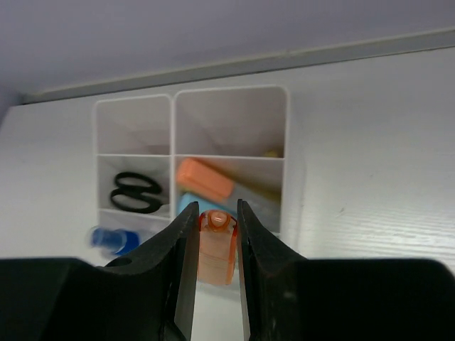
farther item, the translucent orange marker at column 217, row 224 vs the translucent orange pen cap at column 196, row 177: translucent orange pen cap
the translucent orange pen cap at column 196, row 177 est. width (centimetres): 2
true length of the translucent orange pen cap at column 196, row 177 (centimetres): 5
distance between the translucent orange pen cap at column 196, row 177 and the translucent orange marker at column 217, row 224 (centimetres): 8
